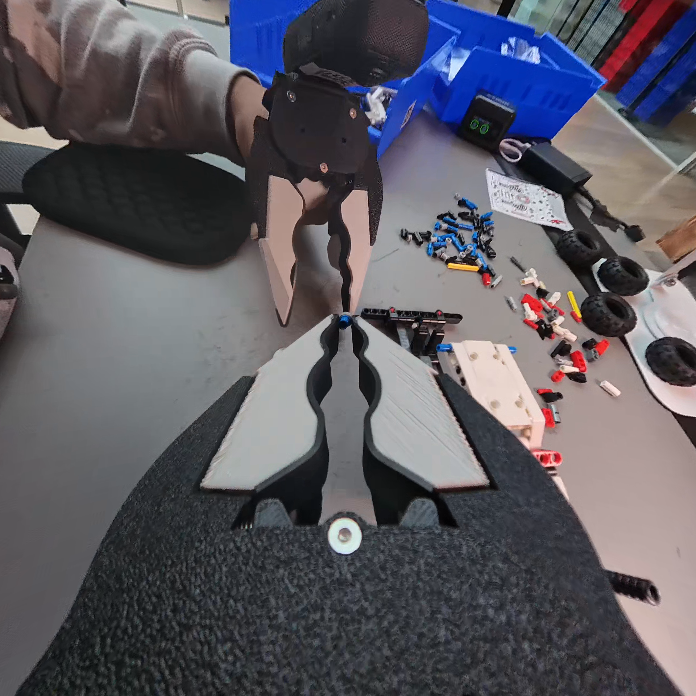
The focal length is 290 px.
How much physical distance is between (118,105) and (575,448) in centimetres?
50.2

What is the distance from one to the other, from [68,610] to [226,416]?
17.0cm

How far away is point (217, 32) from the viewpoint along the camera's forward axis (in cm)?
49.3

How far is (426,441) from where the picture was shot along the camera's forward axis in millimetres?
74

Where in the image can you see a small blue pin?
(343, 322)

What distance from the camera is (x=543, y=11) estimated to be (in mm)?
4051

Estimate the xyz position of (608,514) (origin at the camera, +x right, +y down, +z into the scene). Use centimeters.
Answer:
(21.1, 13.5, 23.6)

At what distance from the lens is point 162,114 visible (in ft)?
0.844

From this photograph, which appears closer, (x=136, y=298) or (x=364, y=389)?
(x=364, y=389)

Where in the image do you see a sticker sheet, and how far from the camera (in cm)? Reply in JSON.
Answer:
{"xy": [523, 197], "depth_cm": 45.4}

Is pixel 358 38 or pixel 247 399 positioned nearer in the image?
pixel 247 399

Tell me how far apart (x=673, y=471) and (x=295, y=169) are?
419 mm

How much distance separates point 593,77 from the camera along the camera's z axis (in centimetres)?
50.8

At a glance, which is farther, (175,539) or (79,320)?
(79,320)

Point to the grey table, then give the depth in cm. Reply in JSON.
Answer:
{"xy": [113, 376], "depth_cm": 20.4}

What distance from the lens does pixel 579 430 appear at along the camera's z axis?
0.269 metres

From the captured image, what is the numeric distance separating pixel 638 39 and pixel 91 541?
18.641 feet

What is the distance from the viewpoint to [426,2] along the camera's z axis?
0.516 m

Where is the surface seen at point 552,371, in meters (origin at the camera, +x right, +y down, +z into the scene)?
(0.208, 0.024, 0.296)

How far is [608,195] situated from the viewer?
219.1 centimetres
